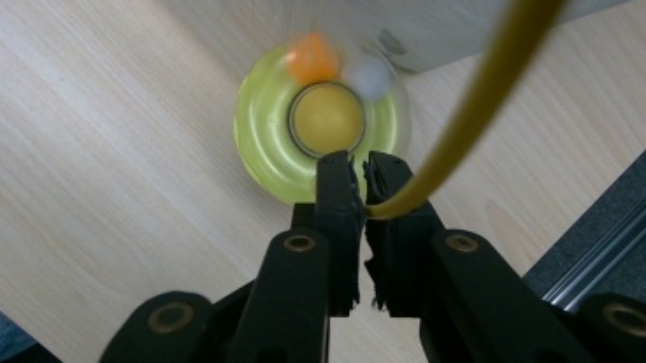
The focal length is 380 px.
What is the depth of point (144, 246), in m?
0.22
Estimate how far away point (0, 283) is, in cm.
21.3
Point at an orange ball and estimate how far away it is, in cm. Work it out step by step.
Location: (313, 58)
Edges: (289, 63), (335, 54)
Span in the image = √((335 − 289)² + (63 − 54)²) = 47 px
True span ≈ 2.3 cm
Depth = focal length × true span / span in the image = 380 × 2.3 / 47 = 18.6 cm
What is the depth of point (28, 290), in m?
0.22
